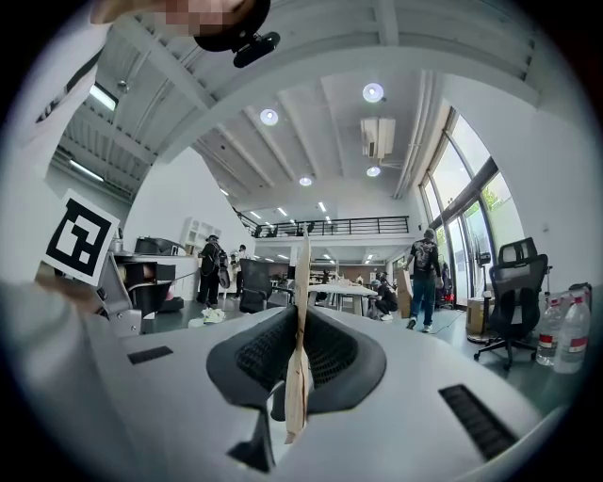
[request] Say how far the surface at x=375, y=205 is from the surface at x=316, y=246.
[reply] ~3.21 m
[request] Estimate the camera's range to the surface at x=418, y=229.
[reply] ~4.20 m
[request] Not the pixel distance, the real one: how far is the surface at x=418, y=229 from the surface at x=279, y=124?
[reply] ~6.43 m
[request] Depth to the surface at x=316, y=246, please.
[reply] ~6.40 m
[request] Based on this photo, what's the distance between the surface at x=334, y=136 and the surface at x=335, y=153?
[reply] ~0.87 m
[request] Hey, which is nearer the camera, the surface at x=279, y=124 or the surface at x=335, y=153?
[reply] the surface at x=279, y=124
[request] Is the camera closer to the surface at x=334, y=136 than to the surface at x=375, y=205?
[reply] yes
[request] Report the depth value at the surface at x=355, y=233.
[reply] ~5.76 m
